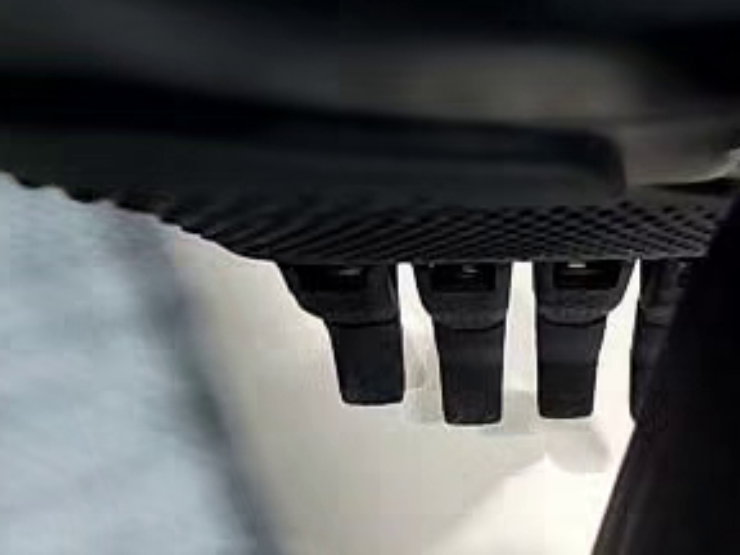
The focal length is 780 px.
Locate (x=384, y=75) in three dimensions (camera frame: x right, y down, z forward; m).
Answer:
(0.001, -0.014, 0.058)

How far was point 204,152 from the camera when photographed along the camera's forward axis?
0.067m

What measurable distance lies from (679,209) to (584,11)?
30 mm

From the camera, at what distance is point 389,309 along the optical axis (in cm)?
15.6

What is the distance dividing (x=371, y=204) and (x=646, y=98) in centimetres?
2.9

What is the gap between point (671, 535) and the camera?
0.198 ft

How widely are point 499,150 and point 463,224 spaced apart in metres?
0.020

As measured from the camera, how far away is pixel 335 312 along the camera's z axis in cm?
14.7

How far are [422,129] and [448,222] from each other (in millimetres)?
21

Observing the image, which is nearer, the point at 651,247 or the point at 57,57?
the point at 57,57

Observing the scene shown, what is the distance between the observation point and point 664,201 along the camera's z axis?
73mm

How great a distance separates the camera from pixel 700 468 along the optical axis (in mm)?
58

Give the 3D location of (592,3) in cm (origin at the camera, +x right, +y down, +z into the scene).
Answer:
(1.4, -1.8, 5.0)

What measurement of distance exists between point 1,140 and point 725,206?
0.065 meters

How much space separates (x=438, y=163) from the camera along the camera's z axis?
6.7cm

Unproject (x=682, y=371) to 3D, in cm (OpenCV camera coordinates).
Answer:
(2.6, 0.8, 6.2)

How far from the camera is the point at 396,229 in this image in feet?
0.289

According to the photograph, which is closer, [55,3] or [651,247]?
[55,3]

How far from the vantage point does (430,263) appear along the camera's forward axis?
0.103 metres
